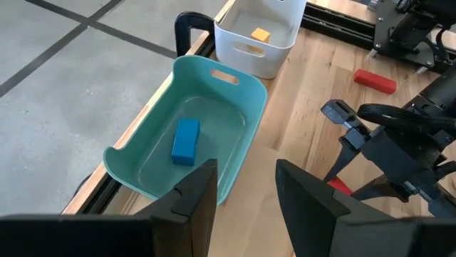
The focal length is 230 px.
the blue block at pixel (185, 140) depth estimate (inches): 12
